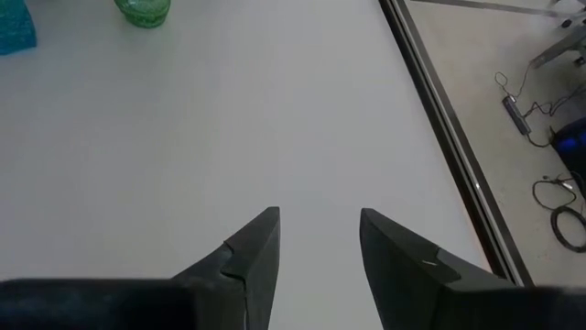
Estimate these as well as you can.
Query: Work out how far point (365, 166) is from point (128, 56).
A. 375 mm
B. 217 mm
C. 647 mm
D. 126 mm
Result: A
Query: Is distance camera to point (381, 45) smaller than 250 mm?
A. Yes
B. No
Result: B
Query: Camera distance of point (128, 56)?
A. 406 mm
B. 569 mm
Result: A
